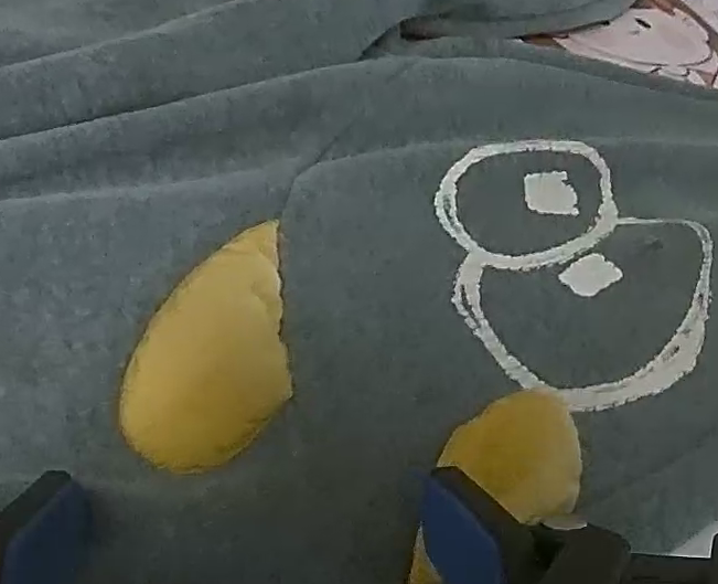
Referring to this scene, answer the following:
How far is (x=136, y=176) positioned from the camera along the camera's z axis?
23.0 centimetres

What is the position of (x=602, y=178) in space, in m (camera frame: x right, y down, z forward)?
(0.094, -0.043, 0.303)

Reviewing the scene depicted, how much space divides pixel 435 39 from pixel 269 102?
11.2cm

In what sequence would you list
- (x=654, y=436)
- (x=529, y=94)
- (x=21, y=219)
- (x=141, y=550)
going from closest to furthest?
1. (x=141, y=550)
2. (x=21, y=219)
3. (x=654, y=436)
4. (x=529, y=94)

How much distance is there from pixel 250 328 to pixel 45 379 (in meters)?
0.052

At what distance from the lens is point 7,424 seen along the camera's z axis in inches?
6.62

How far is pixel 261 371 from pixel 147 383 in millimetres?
28

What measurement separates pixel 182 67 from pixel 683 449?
191 millimetres

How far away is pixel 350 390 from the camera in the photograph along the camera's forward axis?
203 millimetres

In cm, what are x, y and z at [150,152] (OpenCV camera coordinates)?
(-6.0, -4.1, 23.2)

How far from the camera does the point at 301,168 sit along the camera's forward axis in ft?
0.824

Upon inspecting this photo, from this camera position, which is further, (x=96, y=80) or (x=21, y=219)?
(x=96, y=80)

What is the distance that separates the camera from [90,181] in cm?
22.3

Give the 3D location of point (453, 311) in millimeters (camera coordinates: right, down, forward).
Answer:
(27, 6, 236)

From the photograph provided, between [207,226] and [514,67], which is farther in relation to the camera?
[514,67]

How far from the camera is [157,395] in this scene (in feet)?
0.587

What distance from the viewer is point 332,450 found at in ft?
0.618

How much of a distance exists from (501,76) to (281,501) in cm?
20.5

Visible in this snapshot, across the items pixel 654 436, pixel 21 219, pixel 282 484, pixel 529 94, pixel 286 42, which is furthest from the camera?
pixel 529 94

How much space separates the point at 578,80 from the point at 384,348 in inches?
7.29

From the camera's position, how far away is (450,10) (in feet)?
1.096

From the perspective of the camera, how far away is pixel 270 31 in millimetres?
267

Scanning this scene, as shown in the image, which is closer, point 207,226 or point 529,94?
point 207,226
